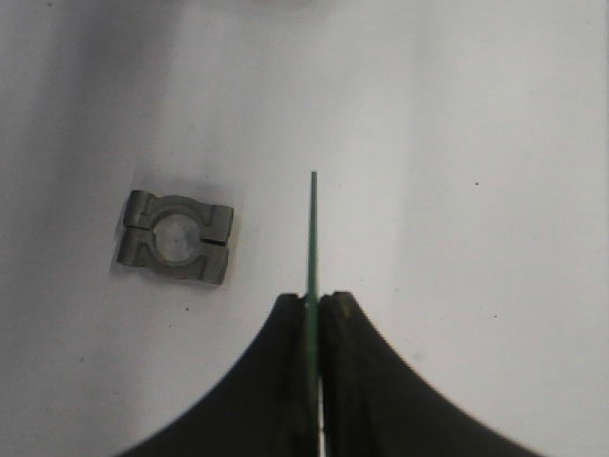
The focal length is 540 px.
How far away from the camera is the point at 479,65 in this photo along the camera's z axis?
1.033 feet

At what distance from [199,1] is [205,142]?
0.08 m

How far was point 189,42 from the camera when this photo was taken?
0.985 feet

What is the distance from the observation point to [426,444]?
65 millimetres

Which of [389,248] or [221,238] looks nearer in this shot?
[221,238]

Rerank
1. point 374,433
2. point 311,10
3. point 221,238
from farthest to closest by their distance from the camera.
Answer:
point 311,10 → point 221,238 → point 374,433

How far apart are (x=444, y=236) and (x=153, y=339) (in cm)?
16.0

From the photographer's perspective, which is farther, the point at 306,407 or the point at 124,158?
the point at 124,158

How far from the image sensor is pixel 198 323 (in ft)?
0.90

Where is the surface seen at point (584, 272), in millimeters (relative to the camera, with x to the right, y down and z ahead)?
(153, 24, 297)

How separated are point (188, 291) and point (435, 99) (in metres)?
0.17

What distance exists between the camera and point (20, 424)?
0.26 meters

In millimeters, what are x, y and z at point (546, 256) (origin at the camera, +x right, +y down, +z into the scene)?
(133, 15, 297)

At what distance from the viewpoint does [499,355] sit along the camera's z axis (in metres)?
0.28

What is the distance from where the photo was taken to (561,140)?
1.020 feet

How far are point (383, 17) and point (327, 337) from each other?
0.851 feet

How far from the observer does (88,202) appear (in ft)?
0.92

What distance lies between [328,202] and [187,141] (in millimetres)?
83

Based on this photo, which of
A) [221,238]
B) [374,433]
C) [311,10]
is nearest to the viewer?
[374,433]

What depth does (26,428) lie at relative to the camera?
25.8cm

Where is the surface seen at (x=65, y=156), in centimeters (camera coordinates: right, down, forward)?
(-12.4, -3.7, 28.2)

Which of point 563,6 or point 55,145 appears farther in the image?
point 563,6

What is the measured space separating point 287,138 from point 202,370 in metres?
0.13
